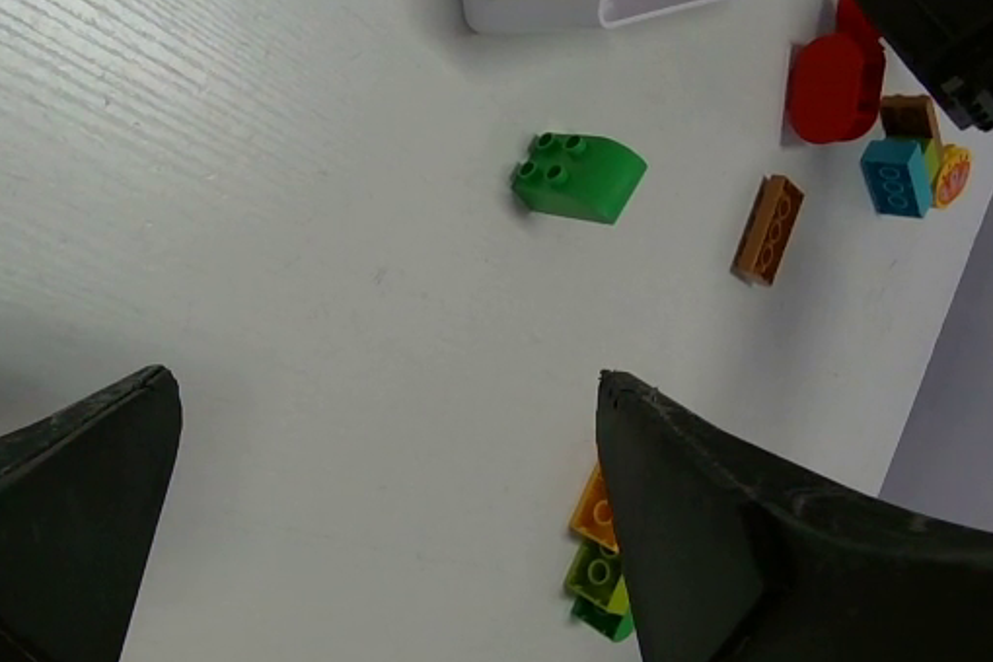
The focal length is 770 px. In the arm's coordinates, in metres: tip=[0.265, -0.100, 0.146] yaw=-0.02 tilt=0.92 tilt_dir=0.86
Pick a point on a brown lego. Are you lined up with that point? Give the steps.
Brown lego: at (773, 215)
Where the gripper would land if it went straight down: (135, 280)
Error right in the picture ≈ 0.388 m
Error up in the picture ≈ -0.004 m
Picture right, in the arm's axes = (cos(yaw), sin(yaw)) = (cos(-0.02), sin(-0.02)) = (1.000, -0.020)
Picture up, in the arm's axes = (-sin(yaw), cos(yaw)) = (0.020, 1.000)
Move = error right × picture right + error up × picture up = 0.388 × (1.000, -0.020) + (-0.004) × (0.020, 1.000) = (0.388, -0.012) m
Target = tip + move = (0.265, -0.100) + (0.388, -0.012) = (0.653, -0.112) m
Length of the move = √(0.388² + (-0.012)²) = 0.388 m
Lined up (within 0.02 m)? 0.388 ≥ 0.02, so no
